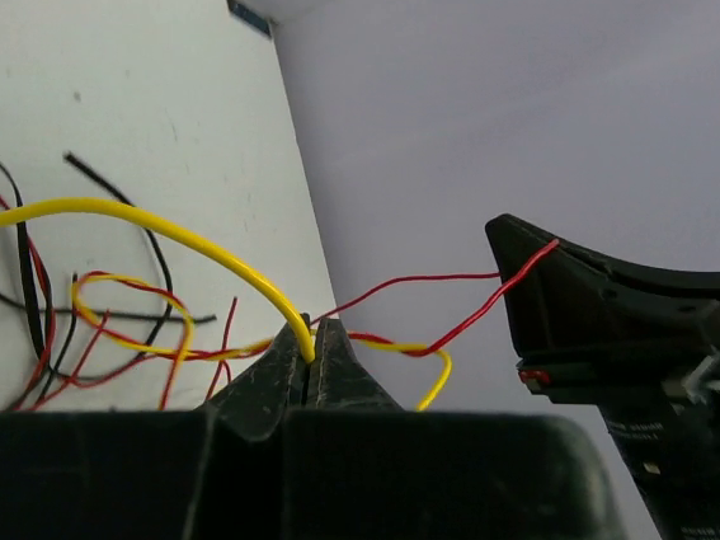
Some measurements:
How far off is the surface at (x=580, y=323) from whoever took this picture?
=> 0.261 m
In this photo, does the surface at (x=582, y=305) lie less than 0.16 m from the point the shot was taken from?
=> no
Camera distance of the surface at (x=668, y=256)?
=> 0.645 m
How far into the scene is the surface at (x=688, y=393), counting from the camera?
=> 0.226 m
